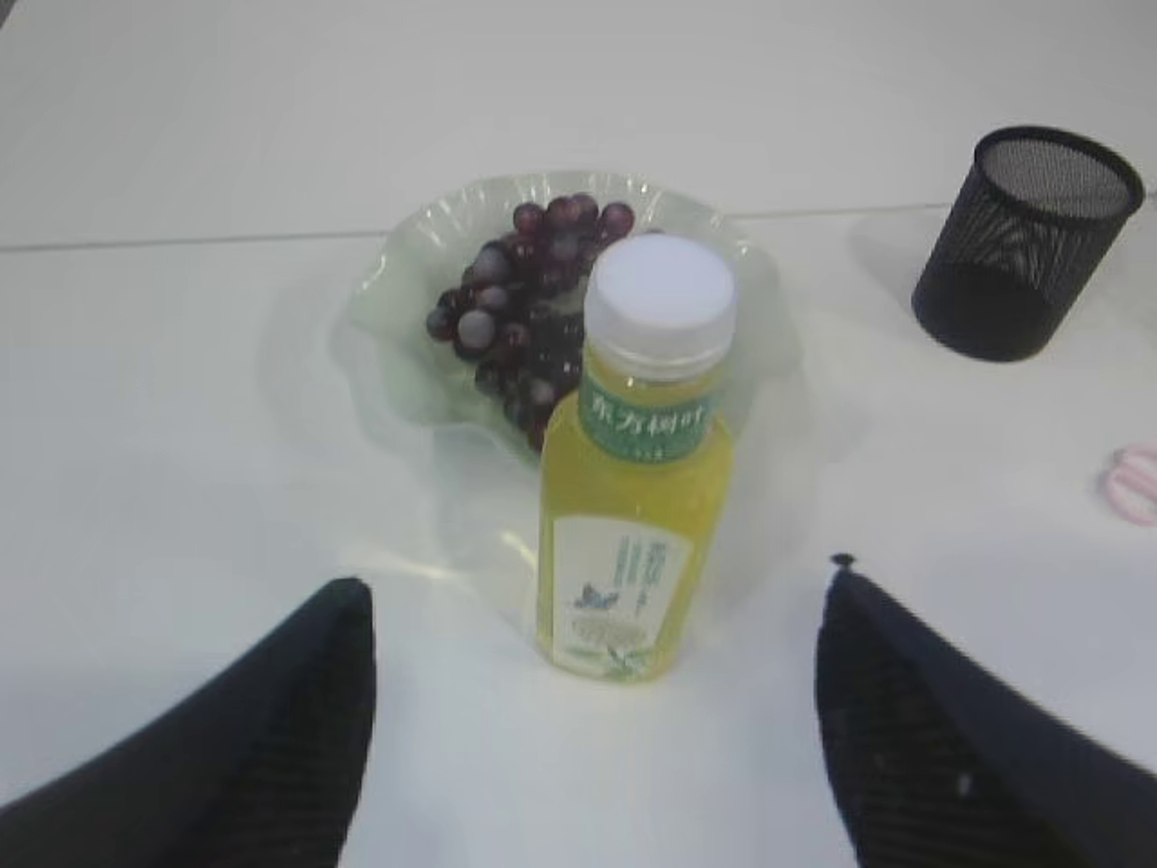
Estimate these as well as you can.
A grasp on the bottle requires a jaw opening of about 0.058 m.
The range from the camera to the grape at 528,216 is 0.460 m.
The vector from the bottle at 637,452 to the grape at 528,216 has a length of 0.232 m.
